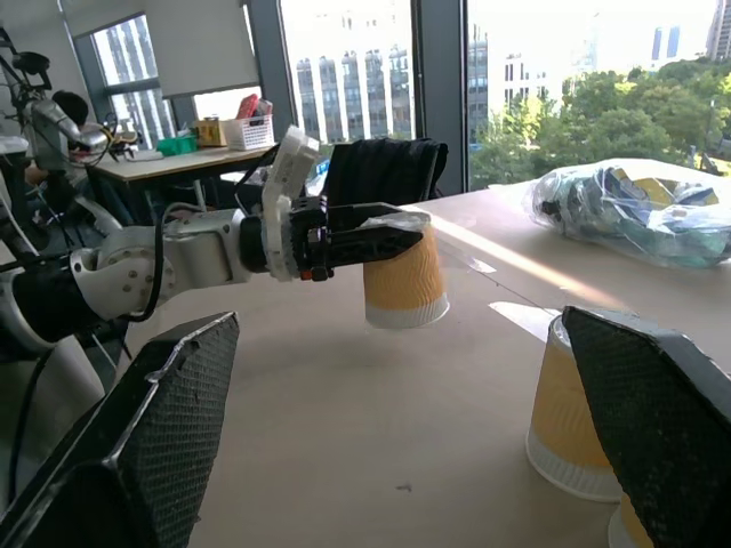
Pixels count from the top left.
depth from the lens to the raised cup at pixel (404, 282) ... 35.7 cm
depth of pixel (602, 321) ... 8.6 cm
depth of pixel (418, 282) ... 35.9 cm
